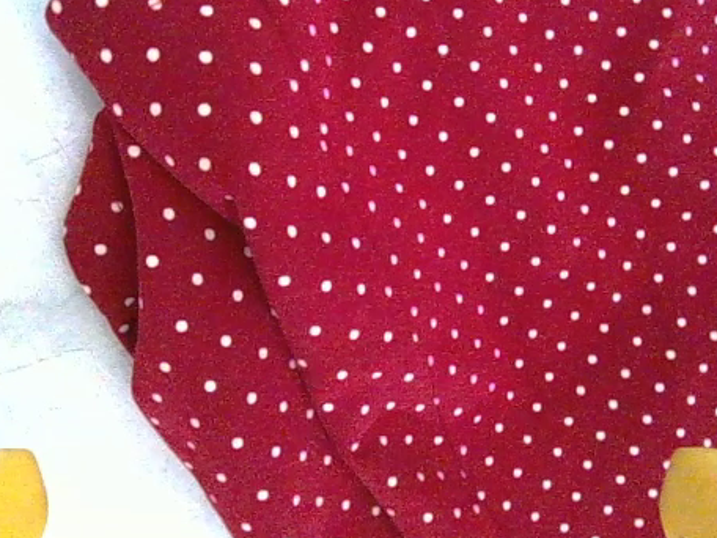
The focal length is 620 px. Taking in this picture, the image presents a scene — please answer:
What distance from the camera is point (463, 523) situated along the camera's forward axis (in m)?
0.20

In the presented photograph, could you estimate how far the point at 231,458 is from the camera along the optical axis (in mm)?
175

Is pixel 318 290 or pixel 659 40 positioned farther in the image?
pixel 659 40

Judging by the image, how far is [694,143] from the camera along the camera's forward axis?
0.713 ft

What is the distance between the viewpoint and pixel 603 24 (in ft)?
0.69

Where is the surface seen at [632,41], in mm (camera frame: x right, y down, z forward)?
(96, -79, 213)

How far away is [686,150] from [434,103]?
94 mm

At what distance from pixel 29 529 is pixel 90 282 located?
0.09 metres

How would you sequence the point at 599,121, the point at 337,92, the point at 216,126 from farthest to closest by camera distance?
the point at 599,121 > the point at 337,92 > the point at 216,126

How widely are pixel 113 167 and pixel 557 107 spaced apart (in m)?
0.15

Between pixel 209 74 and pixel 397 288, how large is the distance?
83 millimetres

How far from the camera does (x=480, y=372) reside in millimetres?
214

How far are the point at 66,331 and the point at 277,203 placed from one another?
0.237 feet

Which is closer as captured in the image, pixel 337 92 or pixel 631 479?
pixel 337 92

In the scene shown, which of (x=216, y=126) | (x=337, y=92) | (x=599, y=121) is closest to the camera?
(x=216, y=126)

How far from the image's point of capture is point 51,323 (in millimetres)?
172

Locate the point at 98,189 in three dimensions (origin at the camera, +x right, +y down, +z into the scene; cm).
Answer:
(-7.0, -2.1, 16.4)

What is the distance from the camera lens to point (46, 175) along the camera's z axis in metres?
0.17

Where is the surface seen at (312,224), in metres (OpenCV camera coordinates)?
(-0.013, -0.012, 0.167)

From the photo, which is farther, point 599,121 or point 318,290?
point 599,121

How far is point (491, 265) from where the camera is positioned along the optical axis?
0.21 m

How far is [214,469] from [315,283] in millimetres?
61

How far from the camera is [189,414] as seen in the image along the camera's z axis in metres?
0.17
